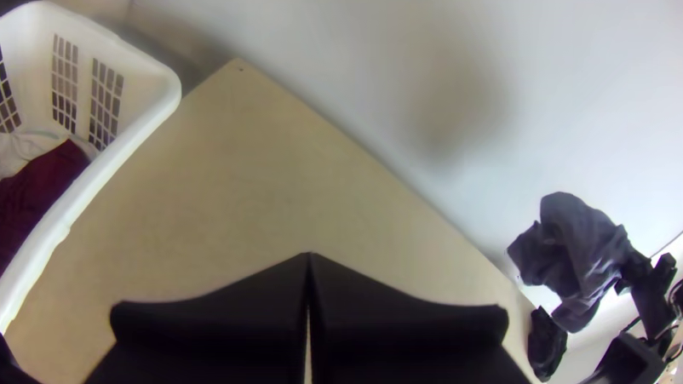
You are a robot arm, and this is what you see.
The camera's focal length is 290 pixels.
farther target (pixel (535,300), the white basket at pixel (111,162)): pixel (535,300)
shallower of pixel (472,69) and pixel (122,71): pixel (122,71)
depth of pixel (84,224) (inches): 7.2
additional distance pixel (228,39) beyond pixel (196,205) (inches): 9.7
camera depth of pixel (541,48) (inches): 16.1
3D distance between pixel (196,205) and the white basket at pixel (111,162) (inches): 3.9
